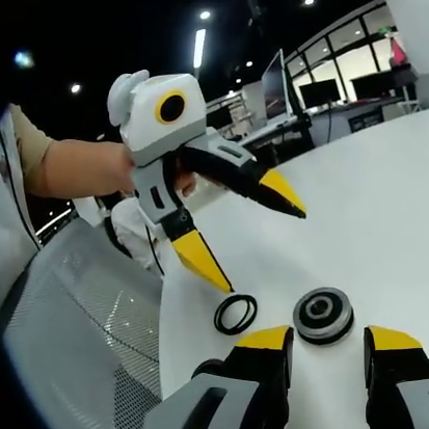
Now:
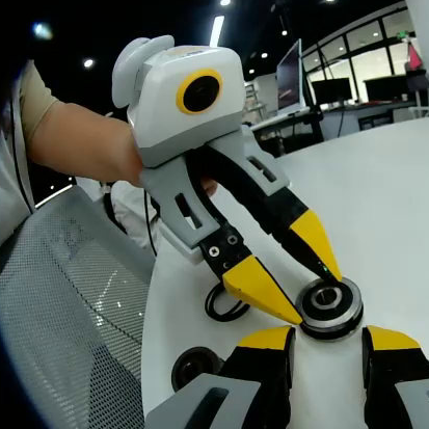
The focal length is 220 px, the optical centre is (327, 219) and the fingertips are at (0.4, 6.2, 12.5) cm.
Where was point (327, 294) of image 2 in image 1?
[320, 305]
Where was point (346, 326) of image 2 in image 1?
[339, 331]
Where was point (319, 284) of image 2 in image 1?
[312, 296]
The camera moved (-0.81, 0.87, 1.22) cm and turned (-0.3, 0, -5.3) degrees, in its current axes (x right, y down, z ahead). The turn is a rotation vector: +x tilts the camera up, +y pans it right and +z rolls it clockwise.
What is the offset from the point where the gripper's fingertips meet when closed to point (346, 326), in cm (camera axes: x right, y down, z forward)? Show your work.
In image 1: (339, 331)
Lens distortion: too large to triangulate
Depth ≈ 11.8 cm
Right of the camera ≈ 1.1 cm
Down from the camera ≈ 6.2 cm
Offset = (right, down, depth) - fingertips = (1.1, 6.2, 11.8) - (0.4, 6.2, 12.5) = (0.7, 0.0, -0.7) cm
Would closing now pinch that exact spot? yes
